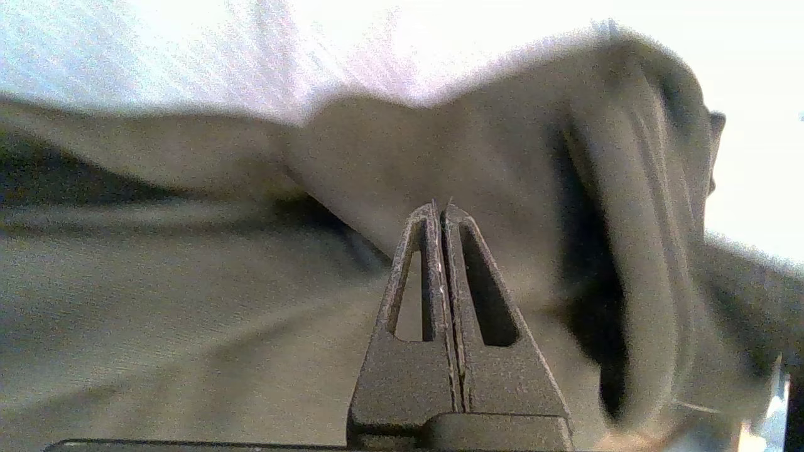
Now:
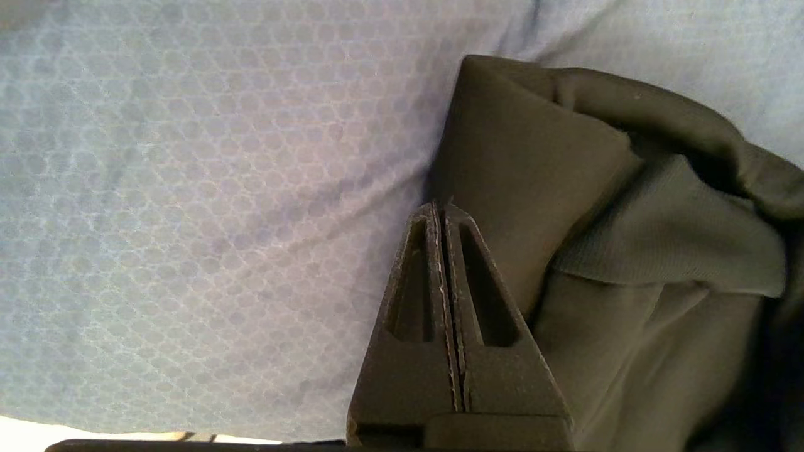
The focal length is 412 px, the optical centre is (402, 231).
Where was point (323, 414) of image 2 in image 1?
out of view
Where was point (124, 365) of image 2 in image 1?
out of view
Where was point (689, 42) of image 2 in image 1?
out of view
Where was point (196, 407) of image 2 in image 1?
out of view
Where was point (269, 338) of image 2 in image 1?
out of view
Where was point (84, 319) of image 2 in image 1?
out of view
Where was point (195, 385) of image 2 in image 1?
out of view
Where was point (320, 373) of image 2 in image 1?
out of view
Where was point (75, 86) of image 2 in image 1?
out of view
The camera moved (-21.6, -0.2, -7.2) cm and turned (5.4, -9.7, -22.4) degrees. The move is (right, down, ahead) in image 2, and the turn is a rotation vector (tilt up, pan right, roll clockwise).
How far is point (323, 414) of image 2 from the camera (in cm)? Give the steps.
In image 1: out of view, so can't triangulate
Depth by eye ≈ 20.1 cm
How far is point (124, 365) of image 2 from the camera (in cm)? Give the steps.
In image 1: out of view, so can't triangulate
Depth by eye ≈ 16.4 cm
